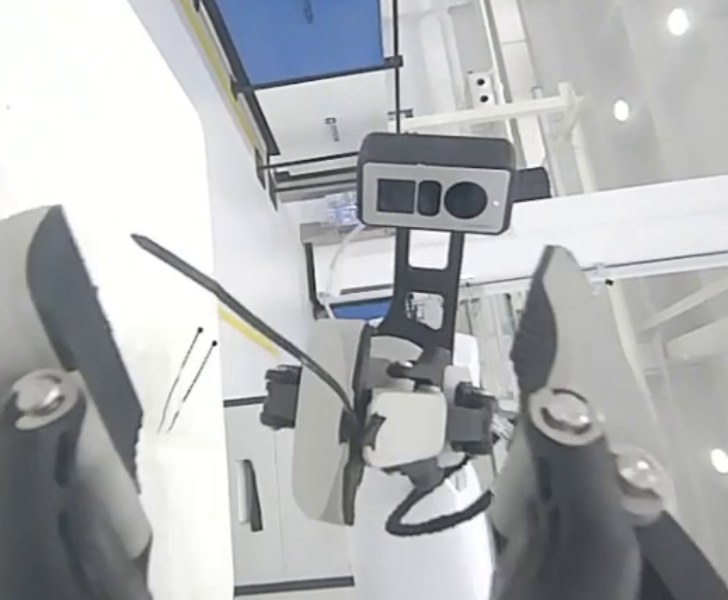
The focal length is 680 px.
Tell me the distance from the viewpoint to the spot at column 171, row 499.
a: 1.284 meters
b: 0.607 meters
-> b
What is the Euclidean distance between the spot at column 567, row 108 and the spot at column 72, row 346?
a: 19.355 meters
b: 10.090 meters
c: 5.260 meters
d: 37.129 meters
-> c
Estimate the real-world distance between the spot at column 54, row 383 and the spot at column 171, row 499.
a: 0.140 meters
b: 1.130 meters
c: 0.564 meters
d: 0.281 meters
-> c
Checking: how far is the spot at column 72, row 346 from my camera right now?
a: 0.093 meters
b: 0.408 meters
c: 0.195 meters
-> a
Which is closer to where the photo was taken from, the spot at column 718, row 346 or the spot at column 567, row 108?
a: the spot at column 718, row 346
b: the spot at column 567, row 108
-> a
